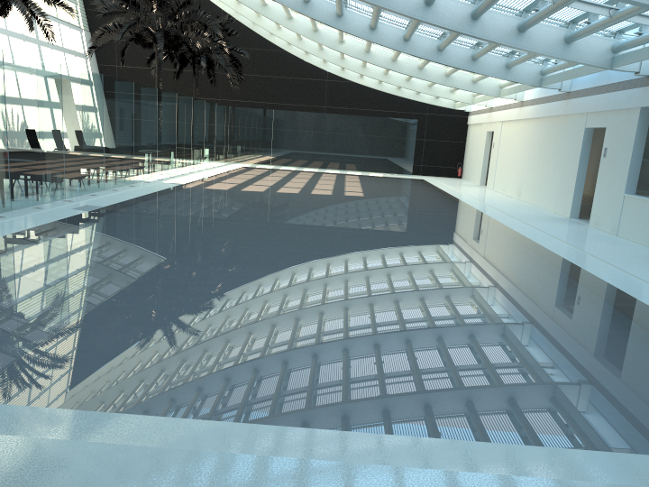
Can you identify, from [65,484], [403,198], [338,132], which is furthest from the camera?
[338,132]

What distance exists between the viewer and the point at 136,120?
22.8 meters

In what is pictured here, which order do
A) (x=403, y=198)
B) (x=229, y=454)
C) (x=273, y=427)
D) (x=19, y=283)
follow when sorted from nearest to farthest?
(x=229, y=454) → (x=273, y=427) → (x=19, y=283) → (x=403, y=198)

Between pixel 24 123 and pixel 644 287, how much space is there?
1093 centimetres

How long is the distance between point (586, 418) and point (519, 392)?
59cm

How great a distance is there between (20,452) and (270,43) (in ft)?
128

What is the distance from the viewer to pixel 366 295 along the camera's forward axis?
9.03m

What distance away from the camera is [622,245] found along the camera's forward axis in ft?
51.5

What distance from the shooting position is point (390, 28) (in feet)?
74.9

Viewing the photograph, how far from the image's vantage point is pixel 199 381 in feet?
17.8

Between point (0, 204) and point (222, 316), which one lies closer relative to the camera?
point (222, 316)

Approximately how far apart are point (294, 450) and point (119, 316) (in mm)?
3440

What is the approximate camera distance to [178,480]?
370cm

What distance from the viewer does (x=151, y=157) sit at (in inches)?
974

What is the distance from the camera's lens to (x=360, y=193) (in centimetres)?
2599

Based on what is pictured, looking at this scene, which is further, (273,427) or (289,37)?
(289,37)

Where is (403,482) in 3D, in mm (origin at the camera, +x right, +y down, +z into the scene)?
(404, 1202, 3856)

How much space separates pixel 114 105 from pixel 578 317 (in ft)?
49.4

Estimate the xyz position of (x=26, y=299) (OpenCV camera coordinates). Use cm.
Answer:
(-287, 54, 757)

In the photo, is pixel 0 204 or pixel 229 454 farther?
pixel 0 204

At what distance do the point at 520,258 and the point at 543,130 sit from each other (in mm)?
13558

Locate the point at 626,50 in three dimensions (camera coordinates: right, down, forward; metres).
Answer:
(6.00, -3.72, 16.81)

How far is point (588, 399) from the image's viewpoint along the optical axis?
5.67 meters
